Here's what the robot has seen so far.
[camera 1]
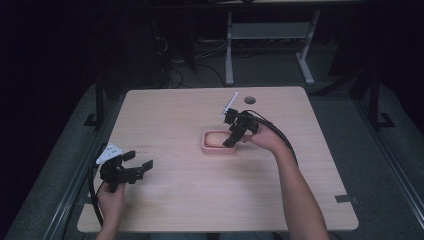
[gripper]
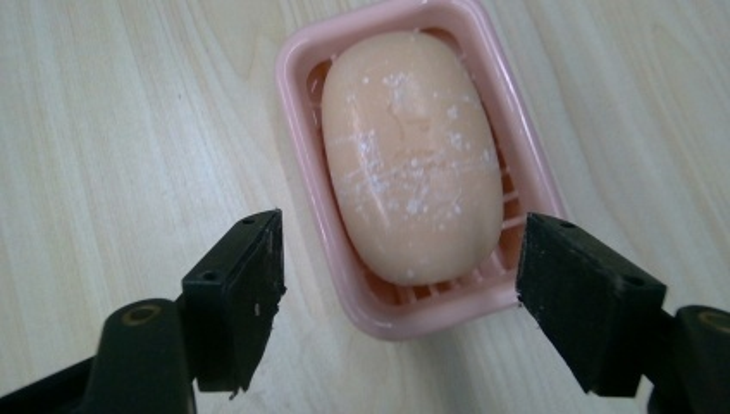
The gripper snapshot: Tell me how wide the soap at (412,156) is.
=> 57 mm.
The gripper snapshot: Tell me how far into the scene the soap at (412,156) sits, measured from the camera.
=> 123 mm.
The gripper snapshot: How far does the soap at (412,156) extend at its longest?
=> 91 mm.
